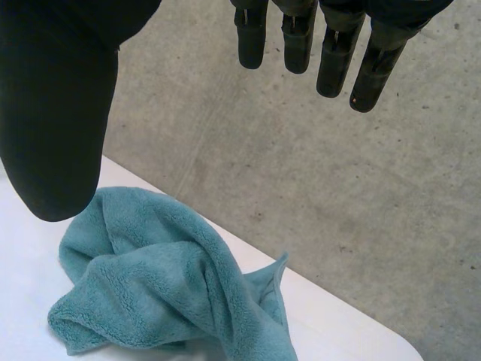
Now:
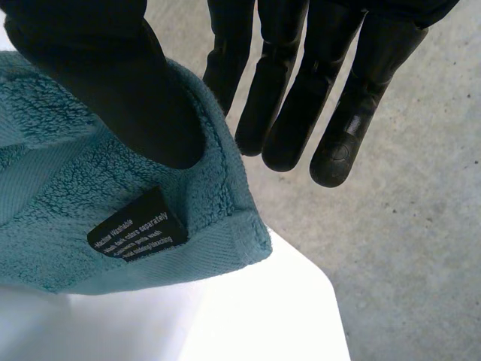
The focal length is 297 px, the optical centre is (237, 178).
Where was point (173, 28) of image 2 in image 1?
[217, 128]
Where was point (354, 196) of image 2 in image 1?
[423, 257]
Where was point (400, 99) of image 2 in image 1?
[449, 155]
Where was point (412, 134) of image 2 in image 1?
[472, 187]
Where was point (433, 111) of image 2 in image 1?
out of view
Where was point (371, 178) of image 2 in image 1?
[437, 236]
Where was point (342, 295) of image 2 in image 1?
out of view
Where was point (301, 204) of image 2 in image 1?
[368, 271]
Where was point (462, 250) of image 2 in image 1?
out of view
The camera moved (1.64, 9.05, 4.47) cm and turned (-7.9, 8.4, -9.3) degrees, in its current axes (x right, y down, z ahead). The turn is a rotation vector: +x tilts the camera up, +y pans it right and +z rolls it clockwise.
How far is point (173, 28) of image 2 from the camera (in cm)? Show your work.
Same point in image 1: (217, 128)
Lens distortion: small
With the camera's turn undone = (217, 128) rotated by (7.9, -8.4, 9.3) degrees = (183, 77)
Shift in y = 77 − 28 = 49 px
Pixels from centre = 77 − 178 = -101 px
Depth = (focal length × move down − pixels from centre × move ahead) / shift = (297 × 9.05 − (-101) × 4.47) / 49 = (2687.85 − (-451.47)) / 49 = 3139.32 / 49 = 64.1 cm
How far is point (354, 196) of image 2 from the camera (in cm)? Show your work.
Same point in image 1: (423, 257)
Lens distortion: small
With the camera's turn undone = (423, 257) rotated by (7.9, -8.4, 9.3) degrees = (353, 233)
Shift in y = 233 − 196 = 37 px
Pixels from centre = 233 − 178 = 55 px
Depth = (focal length × move down − pixels from centre × move ahead) / shift = (297 × 9.05 − 55 × 4.47) / 37 = (2687.85 − 245.85) / 37 = 2442 / 37 = 66.0 cm
